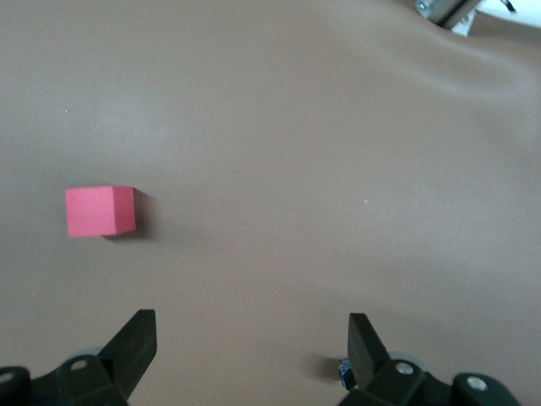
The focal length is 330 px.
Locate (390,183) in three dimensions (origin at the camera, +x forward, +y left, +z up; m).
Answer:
(0.447, -0.160, 0.032)

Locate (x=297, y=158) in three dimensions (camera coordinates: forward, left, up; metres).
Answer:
(0.448, -0.033, 0.065)

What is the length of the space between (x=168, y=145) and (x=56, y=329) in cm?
30.6

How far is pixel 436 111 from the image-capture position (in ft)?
1.449

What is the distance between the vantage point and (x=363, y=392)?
8.7 centimetres

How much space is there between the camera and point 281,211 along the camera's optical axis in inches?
17.74

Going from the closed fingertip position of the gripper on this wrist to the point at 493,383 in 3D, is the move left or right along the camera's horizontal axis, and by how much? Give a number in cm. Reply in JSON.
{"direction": "right", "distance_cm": 7.5}

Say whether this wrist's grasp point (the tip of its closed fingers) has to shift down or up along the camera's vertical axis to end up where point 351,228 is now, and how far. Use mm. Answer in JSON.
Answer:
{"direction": "up", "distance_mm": 32}

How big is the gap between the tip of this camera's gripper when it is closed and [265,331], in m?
0.314

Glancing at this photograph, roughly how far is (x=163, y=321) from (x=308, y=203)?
261 mm

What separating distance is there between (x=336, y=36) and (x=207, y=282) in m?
0.378

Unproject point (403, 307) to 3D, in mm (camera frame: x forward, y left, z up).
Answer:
(453, -181, -140)

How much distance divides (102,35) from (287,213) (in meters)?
0.353

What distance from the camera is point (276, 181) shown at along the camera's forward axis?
0.449 meters

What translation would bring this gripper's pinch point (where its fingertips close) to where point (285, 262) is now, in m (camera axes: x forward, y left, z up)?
(0.289, -0.027, -0.015)

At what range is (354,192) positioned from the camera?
1.470ft

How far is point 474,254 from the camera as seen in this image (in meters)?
0.450

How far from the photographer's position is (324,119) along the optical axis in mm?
445

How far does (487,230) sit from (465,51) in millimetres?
245

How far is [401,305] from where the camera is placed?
453mm

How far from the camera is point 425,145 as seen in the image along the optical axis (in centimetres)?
44.4

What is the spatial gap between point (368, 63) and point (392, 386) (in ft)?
1.425
